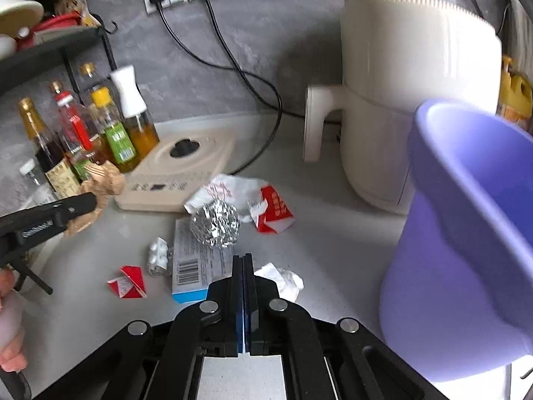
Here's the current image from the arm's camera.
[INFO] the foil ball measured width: 5 centimetres
